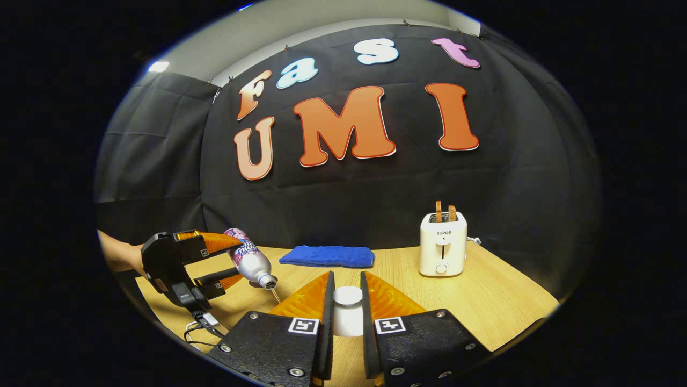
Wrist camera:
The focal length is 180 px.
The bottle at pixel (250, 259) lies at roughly 0.21 metres from the camera.
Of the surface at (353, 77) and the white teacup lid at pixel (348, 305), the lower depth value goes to the white teacup lid at pixel (348, 305).
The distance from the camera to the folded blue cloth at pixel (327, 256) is 0.53 metres.
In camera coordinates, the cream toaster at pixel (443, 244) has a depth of 0.30 metres.
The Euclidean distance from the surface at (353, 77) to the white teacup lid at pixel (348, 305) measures 0.71 metres.
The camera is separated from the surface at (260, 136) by 0.64 metres.
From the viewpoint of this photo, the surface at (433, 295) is 0.26 metres away.
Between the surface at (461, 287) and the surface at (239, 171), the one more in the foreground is the surface at (461, 287).
